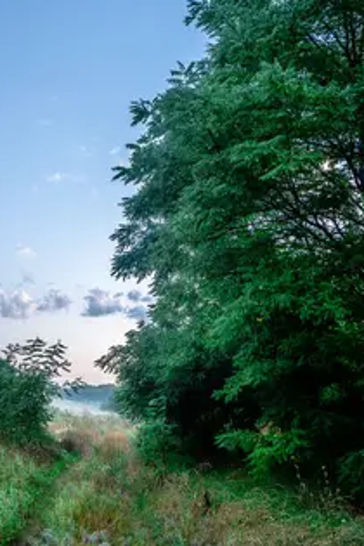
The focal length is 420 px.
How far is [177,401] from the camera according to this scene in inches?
430

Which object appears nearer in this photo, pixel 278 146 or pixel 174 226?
pixel 278 146

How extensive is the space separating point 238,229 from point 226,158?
1.22 metres

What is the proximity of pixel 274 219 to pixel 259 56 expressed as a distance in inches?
105

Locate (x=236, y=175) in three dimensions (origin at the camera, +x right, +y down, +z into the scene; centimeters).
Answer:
(79, -150, 693)

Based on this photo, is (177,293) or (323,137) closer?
(323,137)

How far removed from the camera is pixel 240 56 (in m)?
7.44

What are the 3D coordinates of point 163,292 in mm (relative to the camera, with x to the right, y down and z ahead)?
(-536, 526, 10740)

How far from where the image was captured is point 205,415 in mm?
11236

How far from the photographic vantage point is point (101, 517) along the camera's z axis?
250 inches

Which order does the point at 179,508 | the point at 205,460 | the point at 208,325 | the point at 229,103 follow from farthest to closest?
the point at 205,460
the point at 208,325
the point at 179,508
the point at 229,103

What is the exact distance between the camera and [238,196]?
703 cm

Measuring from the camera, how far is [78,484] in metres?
8.98

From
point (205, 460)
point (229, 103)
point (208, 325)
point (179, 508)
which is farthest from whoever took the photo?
point (205, 460)

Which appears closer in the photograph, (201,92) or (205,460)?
(201,92)

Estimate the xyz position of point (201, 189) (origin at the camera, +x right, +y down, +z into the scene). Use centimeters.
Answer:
(26, -129, 686)

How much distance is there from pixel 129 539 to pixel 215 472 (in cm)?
528

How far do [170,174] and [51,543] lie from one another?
7569 millimetres

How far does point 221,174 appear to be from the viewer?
6.97 metres

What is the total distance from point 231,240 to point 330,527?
14.6ft

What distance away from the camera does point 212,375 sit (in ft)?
36.2

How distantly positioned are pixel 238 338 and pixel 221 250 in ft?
7.40

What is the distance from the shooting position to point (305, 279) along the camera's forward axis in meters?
6.90
